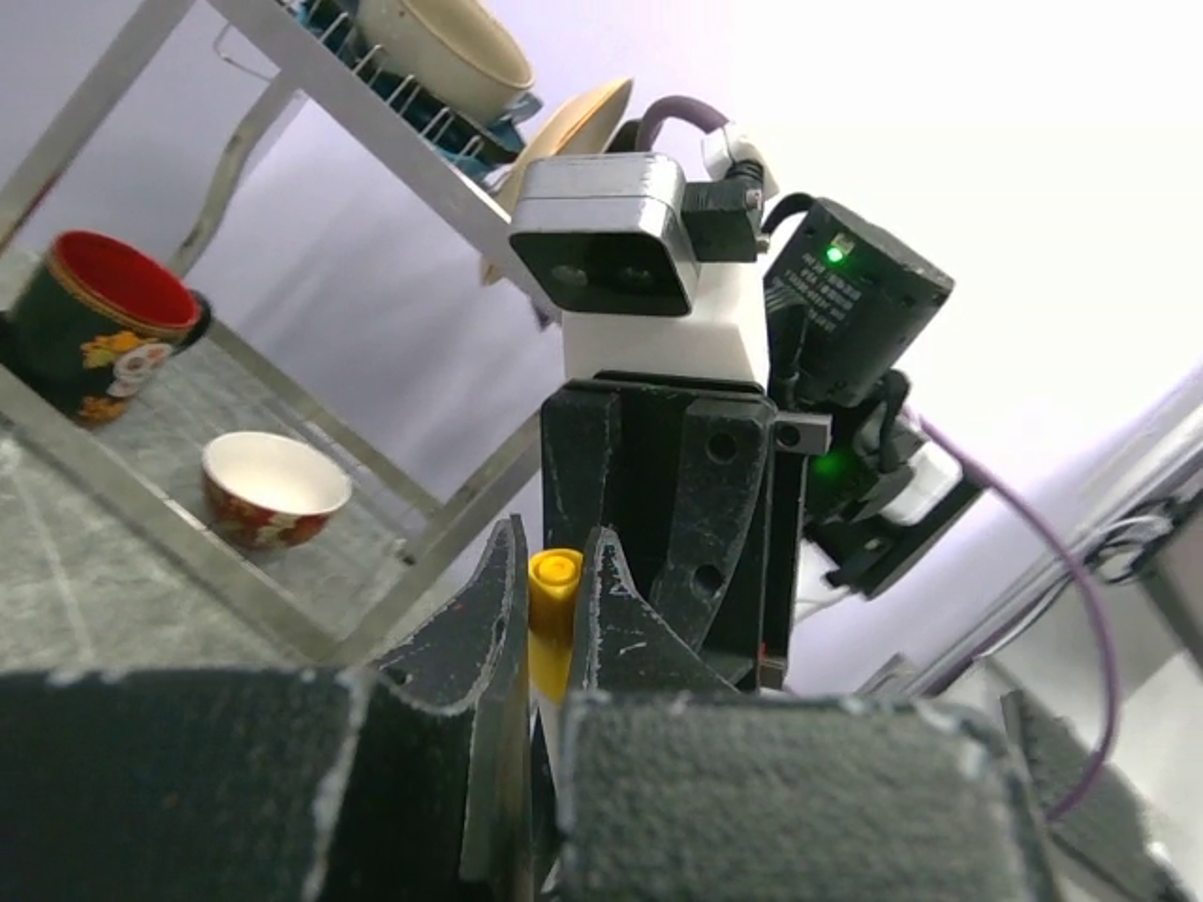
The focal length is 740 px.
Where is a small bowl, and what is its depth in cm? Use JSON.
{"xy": [273, 489], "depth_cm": 62.3}
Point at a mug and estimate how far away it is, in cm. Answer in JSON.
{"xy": [102, 314], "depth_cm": 51.8}
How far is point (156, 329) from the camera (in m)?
0.55
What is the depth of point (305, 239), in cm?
91.3
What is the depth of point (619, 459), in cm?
19.8
